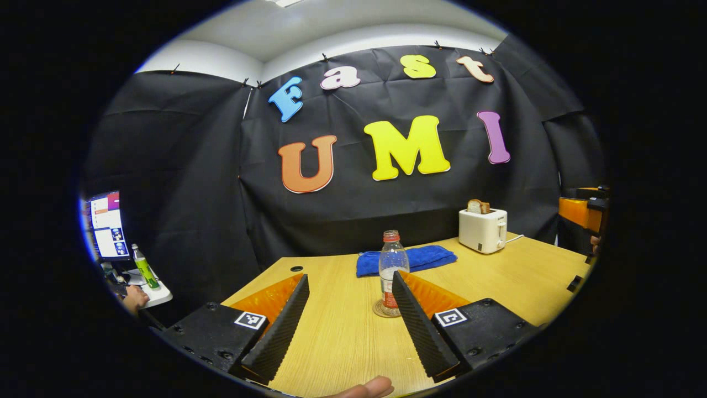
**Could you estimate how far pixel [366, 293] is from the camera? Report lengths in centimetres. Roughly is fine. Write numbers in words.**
thirty-nine centimetres

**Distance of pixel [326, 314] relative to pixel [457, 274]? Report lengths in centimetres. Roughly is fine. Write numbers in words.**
thirty-six centimetres

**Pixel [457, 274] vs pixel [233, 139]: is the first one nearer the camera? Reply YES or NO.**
YES

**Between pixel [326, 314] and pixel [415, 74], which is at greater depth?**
pixel [415, 74]

